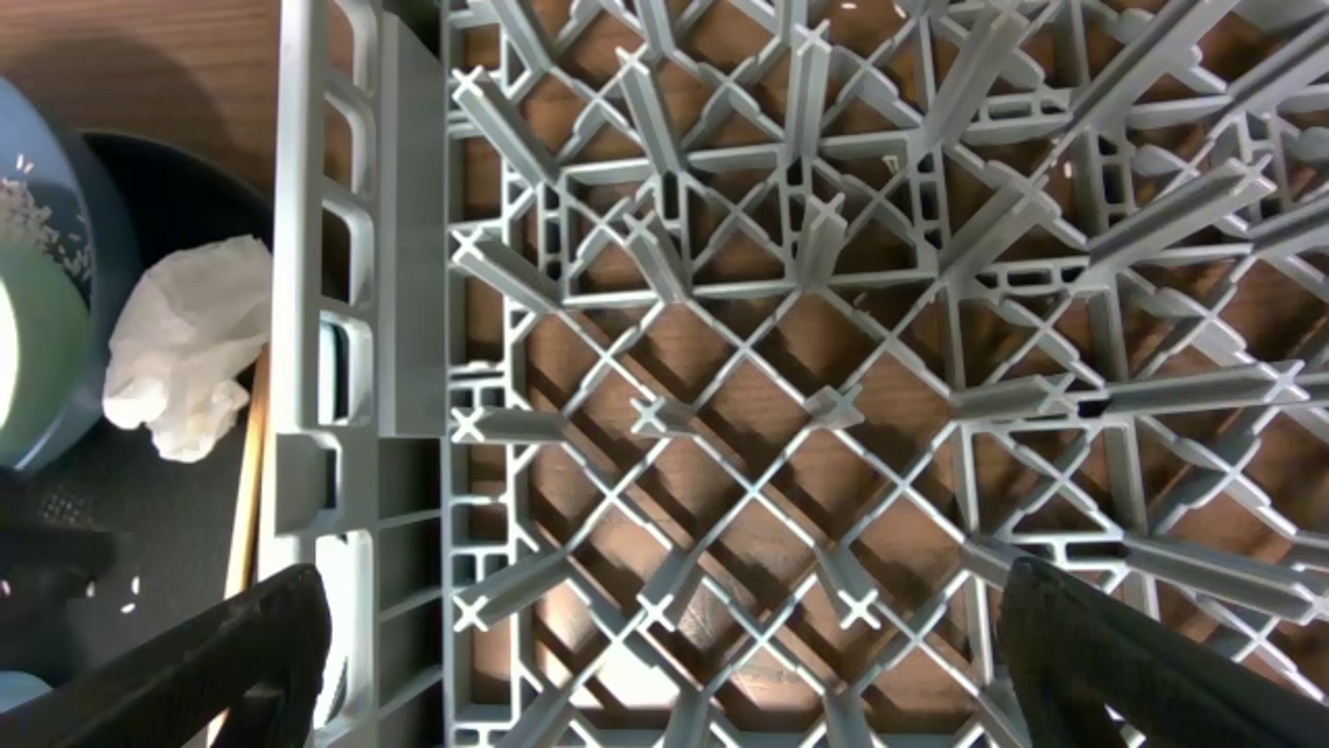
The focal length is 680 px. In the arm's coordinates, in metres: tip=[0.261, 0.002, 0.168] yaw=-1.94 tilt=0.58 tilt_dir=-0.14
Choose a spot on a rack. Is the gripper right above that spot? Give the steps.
Rack: pixel (833, 312)
Where the gripper would land: (726, 522)
Gap right in the picture: about 0.043 m
Gap up in the picture: about 0.083 m
Picture right, in the arm's axes = (cos(yaw), sin(yaw)) = (cos(-1.94), sin(-1.94)) = (-0.361, -0.933)
Picture up, in the arm's axes = (-sin(yaw), cos(yaw)) = (0.933, -0.361)
Move = gap right * picture right + gap up * picture up = 0.043 * (-0.361, -0.933) + 0.083 * (0.933, -0.361) = (0.062, -0.070) m
New position = tip + move = (0.261, 0.002) + (0.062, -0.070) = (0.323, -0.068) m
Distance to move = sqrt(0.062^2 + (-0.070)^2) = 0.094 m
Lined up (within 0.02 m)? 0.094 >= 0.02, so no
